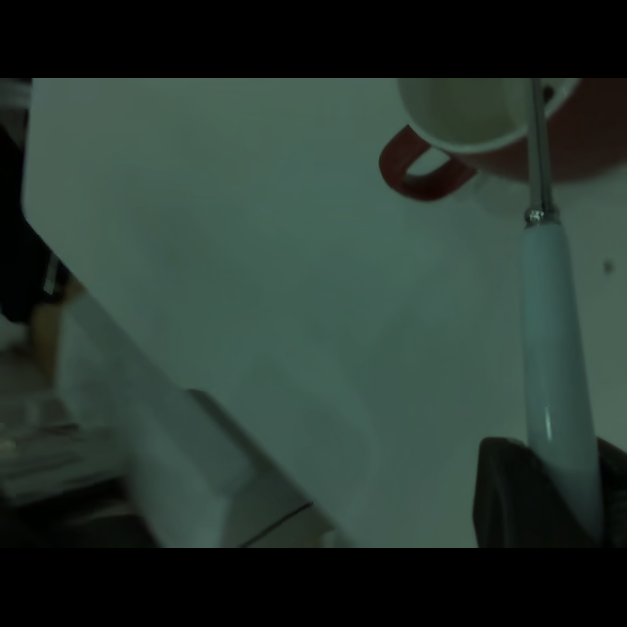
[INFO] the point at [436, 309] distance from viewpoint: 12.9 inches
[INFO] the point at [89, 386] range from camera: 55.7 inches
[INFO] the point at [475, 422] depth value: 12.6 inches
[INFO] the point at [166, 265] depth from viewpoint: 20.8 inches
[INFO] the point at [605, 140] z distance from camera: 8.4 inches
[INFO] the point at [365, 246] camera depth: 14.2 inches
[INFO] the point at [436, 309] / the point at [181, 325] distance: 10.5 inches
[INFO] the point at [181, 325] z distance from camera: 20.6 inches
